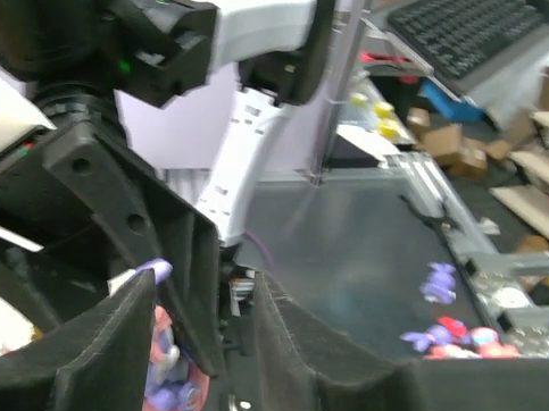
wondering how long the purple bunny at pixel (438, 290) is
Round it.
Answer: about 7 centimetres
